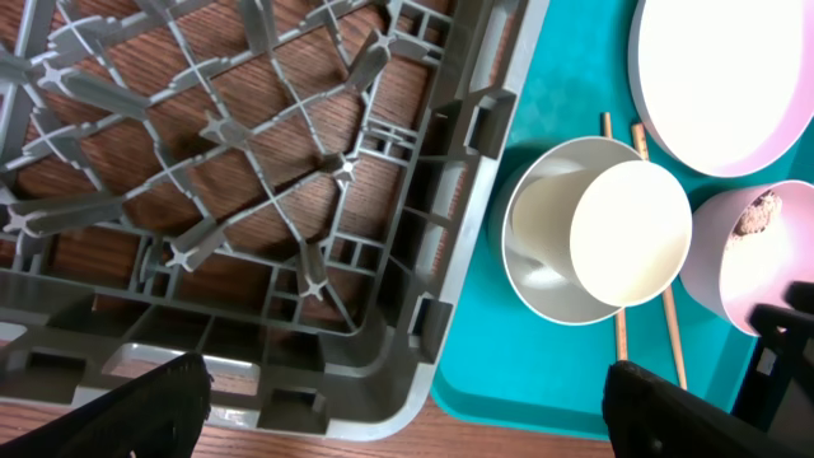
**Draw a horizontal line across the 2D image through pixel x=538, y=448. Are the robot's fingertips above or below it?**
above

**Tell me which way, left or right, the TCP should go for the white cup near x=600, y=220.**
right

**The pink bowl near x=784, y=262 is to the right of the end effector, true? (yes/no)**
yes

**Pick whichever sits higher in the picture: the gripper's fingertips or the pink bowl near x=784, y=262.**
the pink bowl near x=784, y=262

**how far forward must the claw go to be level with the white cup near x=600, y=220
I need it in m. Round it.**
0.12

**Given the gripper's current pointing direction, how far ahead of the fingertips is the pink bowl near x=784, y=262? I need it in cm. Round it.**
22

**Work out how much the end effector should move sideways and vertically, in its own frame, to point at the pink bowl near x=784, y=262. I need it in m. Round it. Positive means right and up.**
[0.31, -0.10]

